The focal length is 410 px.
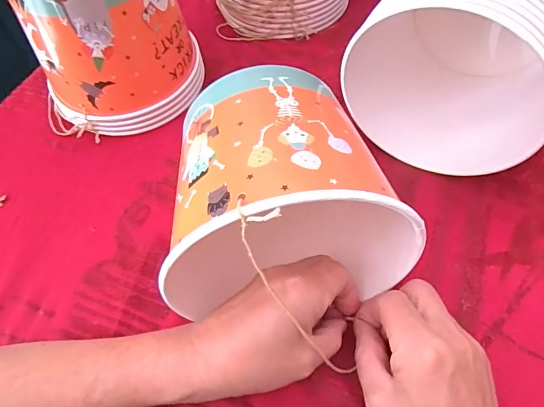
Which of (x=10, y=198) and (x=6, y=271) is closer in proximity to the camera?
(x=6, y=271)

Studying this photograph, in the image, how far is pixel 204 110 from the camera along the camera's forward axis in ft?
0.912

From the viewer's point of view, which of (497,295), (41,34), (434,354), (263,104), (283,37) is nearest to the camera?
(434,354)

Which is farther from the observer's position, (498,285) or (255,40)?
(255,40)

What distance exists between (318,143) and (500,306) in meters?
0.212

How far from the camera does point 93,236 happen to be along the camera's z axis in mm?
371

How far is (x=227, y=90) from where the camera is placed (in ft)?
0.922

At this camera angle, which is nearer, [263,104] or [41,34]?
[263,104]

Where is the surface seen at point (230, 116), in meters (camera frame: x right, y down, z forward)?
(-0.026, -0.055, 0.258)

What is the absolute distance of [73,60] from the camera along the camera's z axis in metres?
0.364

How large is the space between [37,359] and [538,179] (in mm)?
435

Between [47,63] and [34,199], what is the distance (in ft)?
0.421

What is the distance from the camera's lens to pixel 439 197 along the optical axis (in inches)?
14.66

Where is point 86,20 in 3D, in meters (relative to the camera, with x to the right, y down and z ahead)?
(-0.152, -0.150, 0.333)

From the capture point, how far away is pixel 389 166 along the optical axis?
0.387 metres

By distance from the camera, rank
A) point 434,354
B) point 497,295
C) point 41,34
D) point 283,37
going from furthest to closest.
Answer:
1. point 283,37
2. point 41,34
3. point 497,295
4. point 434,354

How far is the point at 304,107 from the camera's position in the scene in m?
0.260

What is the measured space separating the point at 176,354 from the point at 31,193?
0.829 feet

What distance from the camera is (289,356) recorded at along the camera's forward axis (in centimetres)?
24.8

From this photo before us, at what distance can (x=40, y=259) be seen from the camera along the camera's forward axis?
0.364 metres

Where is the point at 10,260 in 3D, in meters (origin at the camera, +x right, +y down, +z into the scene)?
(-0.231, 0.050, 0.364)

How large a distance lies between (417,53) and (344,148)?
0.253 m
